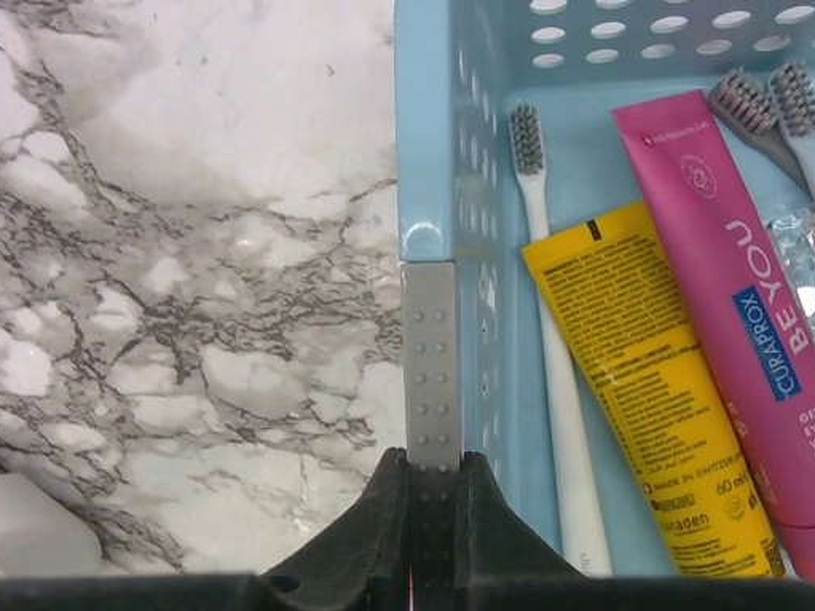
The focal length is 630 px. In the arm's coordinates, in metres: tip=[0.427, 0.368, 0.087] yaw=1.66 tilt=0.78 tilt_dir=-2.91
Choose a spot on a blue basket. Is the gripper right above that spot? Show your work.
Blue basket: at (472, 59)
Where the gripper would land: (444, 469)
Error right in the picture ≈ 0.009 m
Error up in the picture ≈ 0.093 m
Picture right, in the arm's axes = (cos(yaw), sin(yaw)) = (cos(1.66), sin(1.66)) = (-0.089, 0.996)
Picture up, in the arm's axes = (-sin(yaw), cos(yaw)) = (-0.996, -0.089)
Move = error right * picture right + error up * picture up = 0.009 * (-0.089, 0.996) + 0.093 * (-0.996, -0.089) = (-0.093, 0.001) m
New position = tip + move = (0.427, 0.368) + (-0.093, 0.001) = (0.334, 0.369) m
Distance to move = sqrt((-0.093)^2 + 0.001^2) = 0.093 m
Lined up (within 0.02 m)? 0.093 >= 0.02, so no
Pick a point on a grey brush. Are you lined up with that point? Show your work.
Grey brush: at (742, 102)
Where the gripper would land: (444, 469)
Error right in the picture ≈ 0.079 m
Error up in the picture ≈ 0.095 m
Picture right, in the arm's axes = (cos(yaw), sin(yaw)) = (cos(1.66), sin(1.66)) = (-0.089, 0.996)
Picture up, in the arm's axes = (-sin(yaw), cos(yaw)) = (-0.996, -0.089)
Move = error right * picture right + error up * picture up = 0.079 * (-0.089, 0.996) + 0.095 * (-0.996, -0.089) = (-0.102, 0.070) m
New position = tip + move = (0.427, 0.368) + (-0.102, 0.070) = (0.325, 0.438) m
Distance to move = sqrt((-0.102)^2 + 0.070^2) = 0.124 m
Lined up (within 0.02 m)? 0.124 >= 0.02, so no
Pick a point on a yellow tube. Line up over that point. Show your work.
Yellow tube: at (603, 278)
Where the gripper would land: (444, 469)
Error right in the picture ≈ 0.039 m
Error up in the picture ≈ 0.047 m
Picture right, in the arm's axes = (cos(yaw), sin(yaw)) = (cos(1.66), sin(1.66)) = (-0.089, 0.996)
Picture up, in the arm's axes = (-sin(yaw), cos(yaw)) = (-0.996, -0.089)
Move = error right * picture right + error up * picture up = 0.039 * (-0.089, 0.996) + 0.047 * (-0.996, -0.089) = (-0.050, 0.035) m
New position = tip + move = (0.427, 0.368) + (-0.050, 0.035) = (0.377, 0.403) m
Distance to move = sqrt((-0.050)^2 + 0.035^2) = 0.061 m
Lined up to begin with (within 0.02 m)? 0.061 >= 0.02, so no
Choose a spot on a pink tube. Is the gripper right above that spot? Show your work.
Pink tube: at (812, 477)
Where the gripper would land: (444, 469)
Error right in the picture ≈ 0.096 m
Error up in the picture ≈ -0.010 m
Picture right, in the arm's axes = (cos(yaw), sin(yaw)) = (cos(1.66), sin(1.66)) = (-0.089, 0.996)
Picture up, in the arm's axes = (-sin(yaw), cos(yaw)) = (-0.996, -0.089)
Move = error right * picture right + error up * picture up = 0.096 * (-0.089, 0.996) + (-0.010) * (-0.996, -0.089) = (0.001, 0.097) m
New position = tip + move = (0.427, 0.368) + (0.001, 0.097) = (0.428, 0.465) m
Distance to move = sqrt(0.001^2 + 0.097^2) = 0.097 m
Lined up (within 0.02 m)? 0.097 >= 0.02, so no
